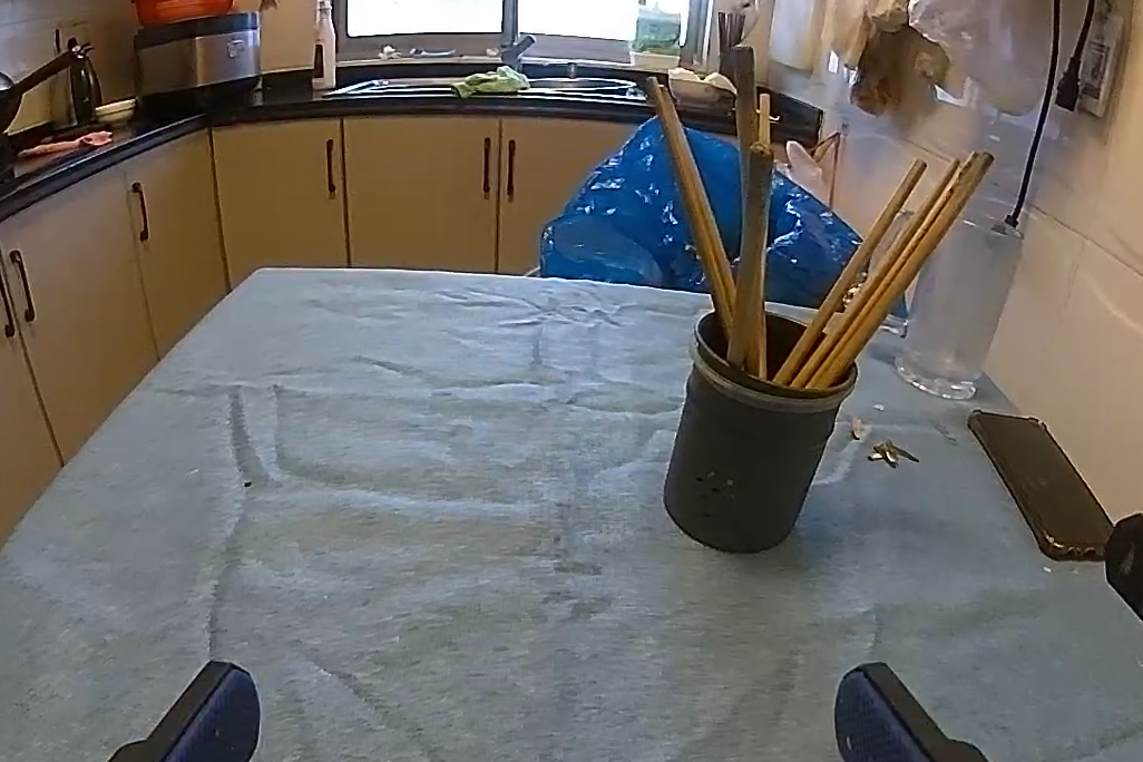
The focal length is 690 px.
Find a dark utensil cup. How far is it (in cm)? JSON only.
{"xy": [748, 453], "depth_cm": 30.4}
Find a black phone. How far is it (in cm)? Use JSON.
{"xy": [1068, 524], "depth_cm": 36.0}
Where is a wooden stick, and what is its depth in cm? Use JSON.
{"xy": [871, 242], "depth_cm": 31.0}
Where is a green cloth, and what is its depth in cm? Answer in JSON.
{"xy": [494, 81], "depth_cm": 134.6}
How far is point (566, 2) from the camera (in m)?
1.688
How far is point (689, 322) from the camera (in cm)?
55.7
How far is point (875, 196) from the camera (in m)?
1.039
